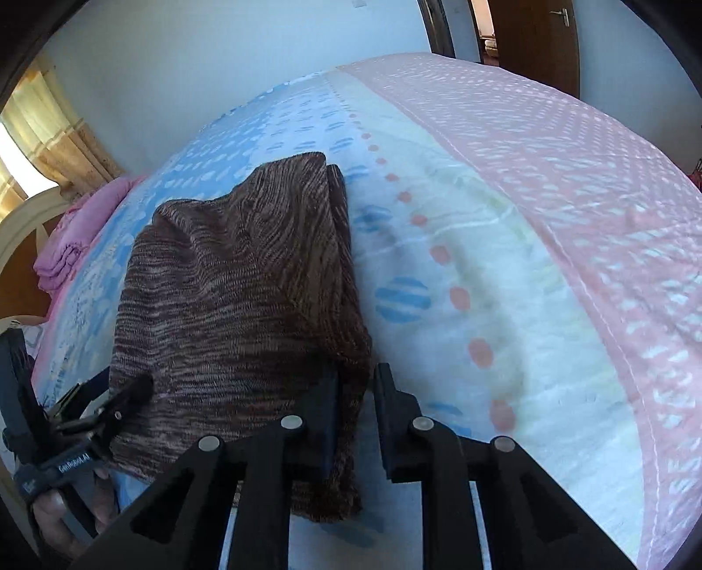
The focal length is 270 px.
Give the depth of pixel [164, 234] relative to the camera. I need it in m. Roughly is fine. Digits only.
0.20

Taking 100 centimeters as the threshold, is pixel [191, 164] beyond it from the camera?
No

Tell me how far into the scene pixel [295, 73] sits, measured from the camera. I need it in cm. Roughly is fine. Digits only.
139

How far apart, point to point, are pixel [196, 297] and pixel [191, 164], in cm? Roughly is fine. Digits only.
55

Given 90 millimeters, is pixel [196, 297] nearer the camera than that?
No

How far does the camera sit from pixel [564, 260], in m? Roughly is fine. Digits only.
0.12

